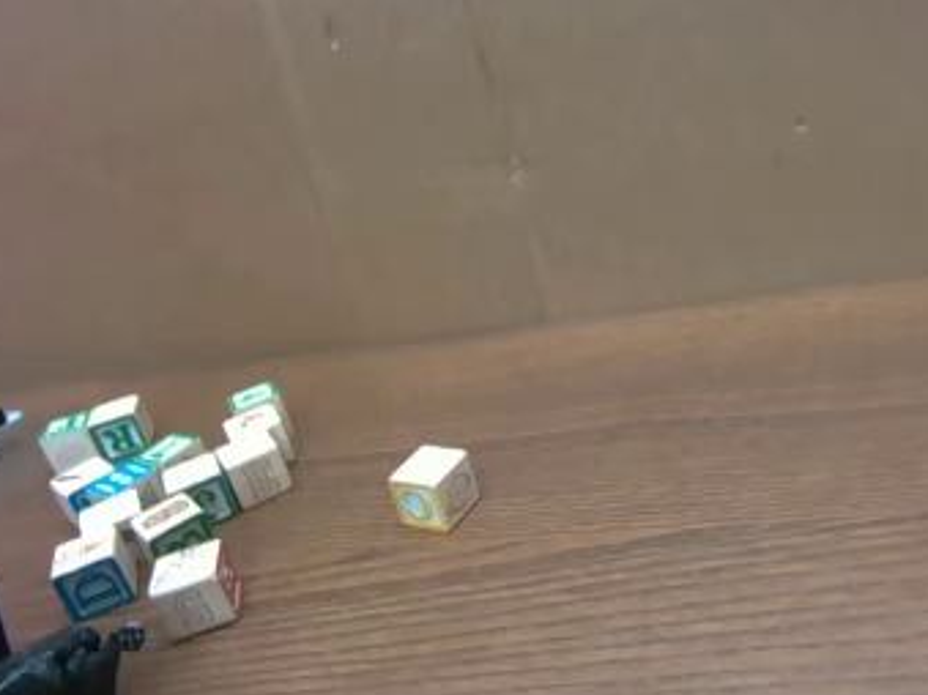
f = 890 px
Query: OK, so which way does the pale wooden cube at <433, 482> need to be slid to line up with the gripper, left or right in this view?
Result: right
Query: Imagine someone sliding the pale wooden cube at <433, 482> over to the blue-lettered cube at <91, 559>. Right or left, in the image?
Result: left
